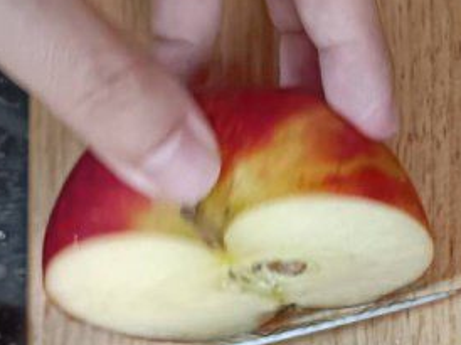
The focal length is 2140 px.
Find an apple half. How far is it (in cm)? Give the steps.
Location: (241, 231)
Edge pixels: (42, 268), (413, 191)
Size in pixels = sqrt((413 - 42)**2 + (268 - 191)**2) = 379 px
True size ~ 7.7 cm
Depth = focal length * true size / size in pixels = 2140 * 7.7 / 379 = 43.5 cm
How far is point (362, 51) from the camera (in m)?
0.43
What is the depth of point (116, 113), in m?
0.39
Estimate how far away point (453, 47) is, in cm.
46.4
